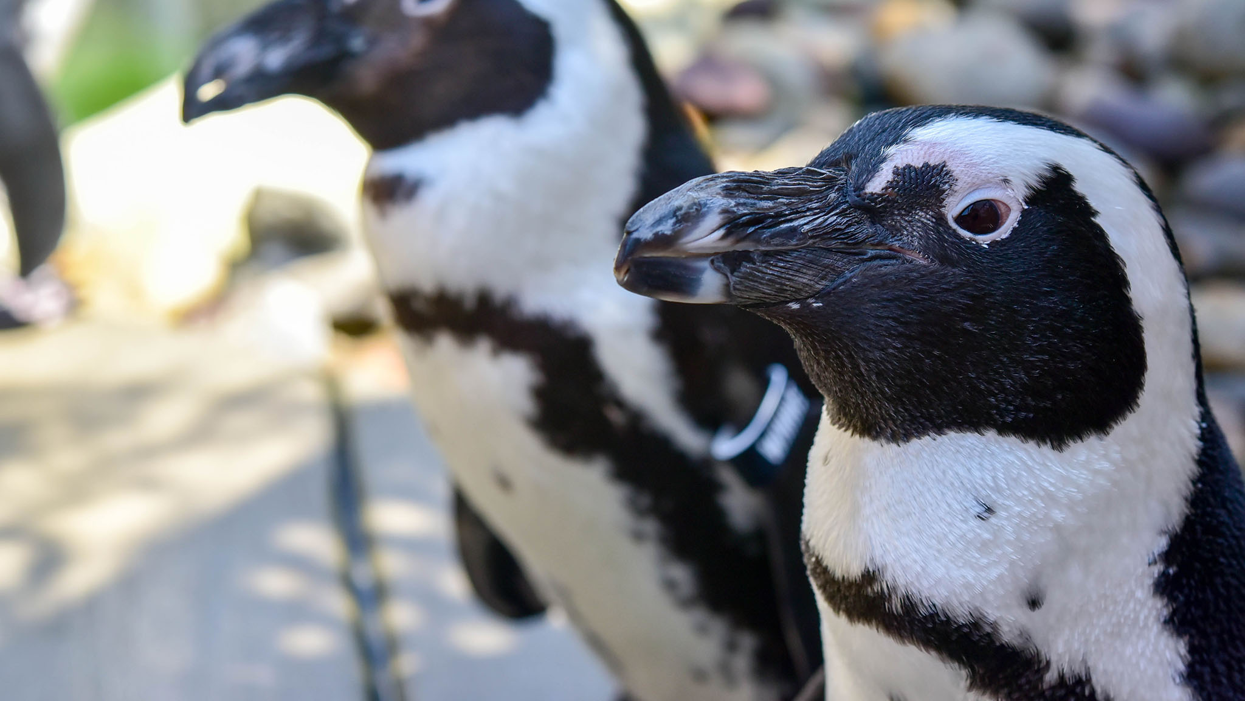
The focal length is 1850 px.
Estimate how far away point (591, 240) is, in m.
0.30
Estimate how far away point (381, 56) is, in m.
0.29
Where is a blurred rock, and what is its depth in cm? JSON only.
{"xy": [969, 64], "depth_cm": 94.0}
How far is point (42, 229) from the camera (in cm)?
39.5
